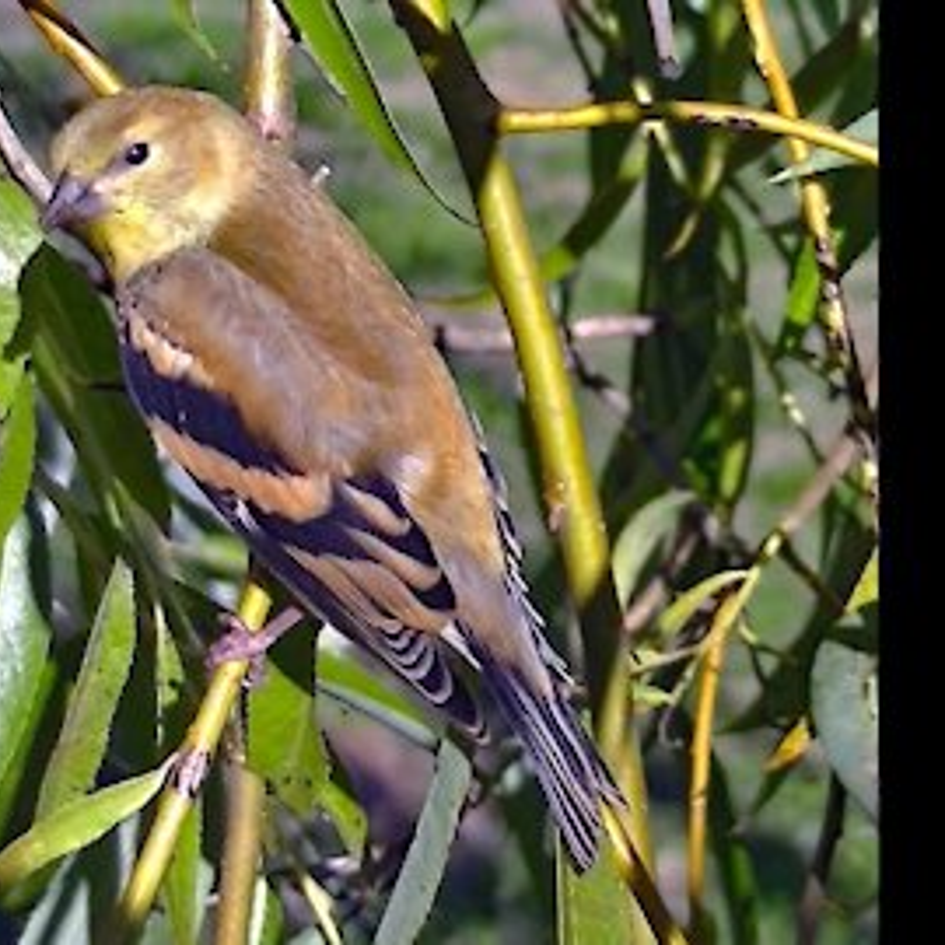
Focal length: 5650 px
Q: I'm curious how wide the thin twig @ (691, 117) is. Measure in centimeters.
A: Around 0.3 cm
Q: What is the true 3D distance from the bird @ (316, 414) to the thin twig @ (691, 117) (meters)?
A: Around 0.066 m
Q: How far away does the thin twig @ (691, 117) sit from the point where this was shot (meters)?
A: Around 0.749 m
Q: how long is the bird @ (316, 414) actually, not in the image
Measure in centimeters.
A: Around 12.2 cm
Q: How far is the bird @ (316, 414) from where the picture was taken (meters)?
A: Around 0.767 m
